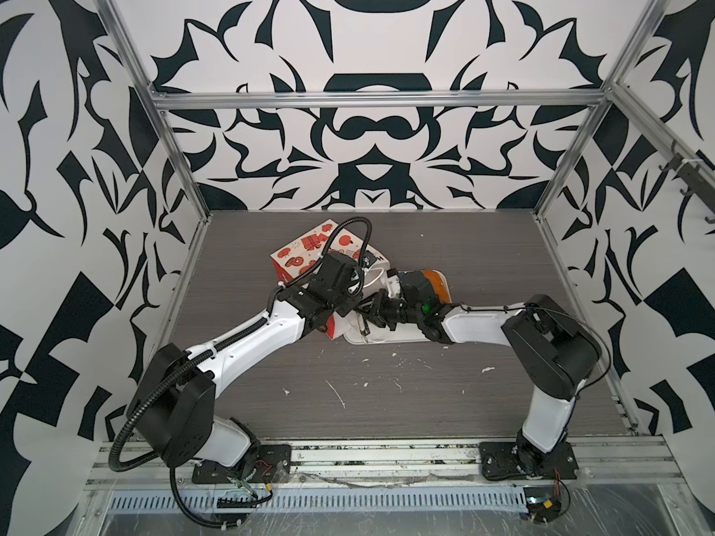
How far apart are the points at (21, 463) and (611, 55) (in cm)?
148.8
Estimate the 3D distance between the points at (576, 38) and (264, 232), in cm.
104.2
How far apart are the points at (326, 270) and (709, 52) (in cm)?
85.4
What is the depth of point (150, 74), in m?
0.91
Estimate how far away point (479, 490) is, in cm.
72.3
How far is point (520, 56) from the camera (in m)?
0.89
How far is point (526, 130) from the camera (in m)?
1.05
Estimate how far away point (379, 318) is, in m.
0.83
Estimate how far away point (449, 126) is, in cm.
103.4
